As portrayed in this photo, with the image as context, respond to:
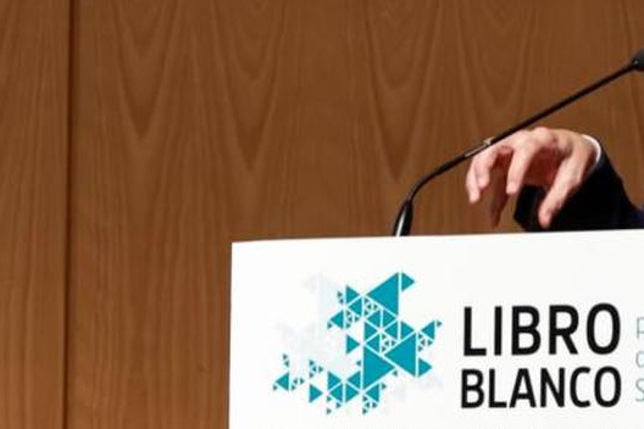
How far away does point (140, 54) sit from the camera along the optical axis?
906 cm

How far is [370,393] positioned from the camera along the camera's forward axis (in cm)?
405

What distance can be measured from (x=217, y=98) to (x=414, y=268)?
4988mm

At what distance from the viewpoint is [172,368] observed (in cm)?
893

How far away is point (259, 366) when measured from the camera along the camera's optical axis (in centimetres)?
416

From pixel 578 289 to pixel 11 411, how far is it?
5.08 meters

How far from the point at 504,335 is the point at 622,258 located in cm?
13

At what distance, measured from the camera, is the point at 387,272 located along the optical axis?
4.06 metres

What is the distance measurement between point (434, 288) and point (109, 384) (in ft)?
16.3

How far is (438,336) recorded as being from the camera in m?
4.03

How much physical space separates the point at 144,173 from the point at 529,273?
5.07m

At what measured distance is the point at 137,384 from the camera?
8.95 metres

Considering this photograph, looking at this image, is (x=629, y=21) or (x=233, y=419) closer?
(x=233, y=419)

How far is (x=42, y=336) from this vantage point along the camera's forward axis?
29.5 ft

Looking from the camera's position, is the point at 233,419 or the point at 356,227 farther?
the point at 356,227

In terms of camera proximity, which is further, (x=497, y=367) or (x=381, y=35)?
(x=381, y=35)

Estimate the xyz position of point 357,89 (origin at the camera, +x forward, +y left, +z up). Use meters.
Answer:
(8.92, -0.07, 0.24)

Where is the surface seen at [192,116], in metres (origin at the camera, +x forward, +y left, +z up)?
(9.02, 0.25, 0.19)

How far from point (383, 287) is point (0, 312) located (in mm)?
5017

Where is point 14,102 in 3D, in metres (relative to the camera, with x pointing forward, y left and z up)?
(9.09, 0.60, 0.22)

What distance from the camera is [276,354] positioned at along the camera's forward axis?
415cm
